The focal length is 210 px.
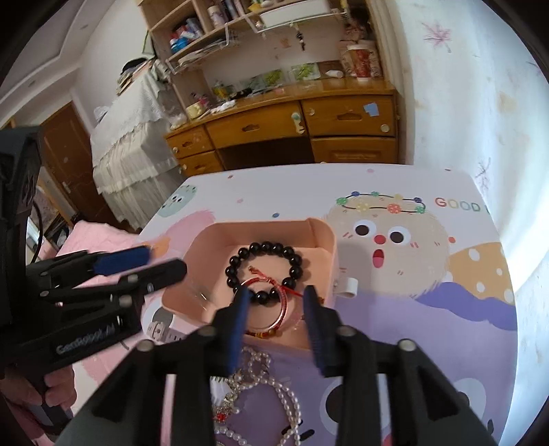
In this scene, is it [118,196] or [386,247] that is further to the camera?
[118,196]

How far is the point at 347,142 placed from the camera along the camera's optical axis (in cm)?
71.2

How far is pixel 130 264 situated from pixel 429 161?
510mm

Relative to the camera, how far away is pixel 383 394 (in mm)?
119

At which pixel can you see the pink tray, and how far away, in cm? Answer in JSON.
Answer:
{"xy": [321, 240], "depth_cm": 23.1}

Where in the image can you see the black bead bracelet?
(263, 271)

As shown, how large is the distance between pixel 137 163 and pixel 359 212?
1.437 metres

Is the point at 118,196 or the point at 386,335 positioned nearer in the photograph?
the point at 386,335

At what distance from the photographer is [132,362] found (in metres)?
0.054

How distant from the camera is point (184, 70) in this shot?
88.3cm

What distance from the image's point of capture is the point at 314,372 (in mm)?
155

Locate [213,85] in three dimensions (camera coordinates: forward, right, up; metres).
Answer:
(1.162, -0.440, 1.076)

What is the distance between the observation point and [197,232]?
0.347m

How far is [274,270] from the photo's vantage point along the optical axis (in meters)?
0.244

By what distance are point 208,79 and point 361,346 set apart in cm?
167.1

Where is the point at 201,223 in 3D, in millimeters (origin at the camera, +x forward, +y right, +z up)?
(359, -131, 23)

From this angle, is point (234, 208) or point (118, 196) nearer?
point (234, 208)

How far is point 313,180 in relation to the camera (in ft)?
1.136

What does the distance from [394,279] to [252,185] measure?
297mm
